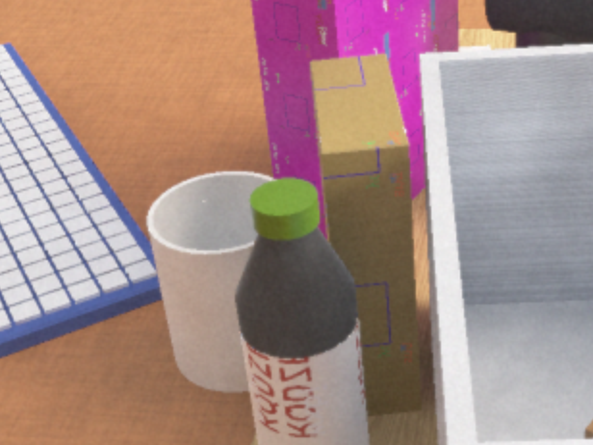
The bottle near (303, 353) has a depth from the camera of 0.51 m.
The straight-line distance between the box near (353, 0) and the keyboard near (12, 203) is 0.30 m.
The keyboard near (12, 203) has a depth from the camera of 0.82 m.
